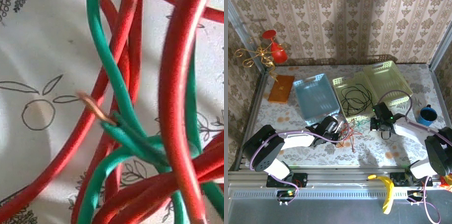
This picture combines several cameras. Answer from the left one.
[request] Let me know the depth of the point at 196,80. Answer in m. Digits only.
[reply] 0.111
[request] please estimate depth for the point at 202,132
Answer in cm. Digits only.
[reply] 10.9
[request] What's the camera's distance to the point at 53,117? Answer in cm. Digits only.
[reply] 9.9
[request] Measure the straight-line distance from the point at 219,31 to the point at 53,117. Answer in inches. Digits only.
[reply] 2.2
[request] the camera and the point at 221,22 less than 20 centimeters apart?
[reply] Yep
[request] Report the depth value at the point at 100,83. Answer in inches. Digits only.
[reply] 4.0
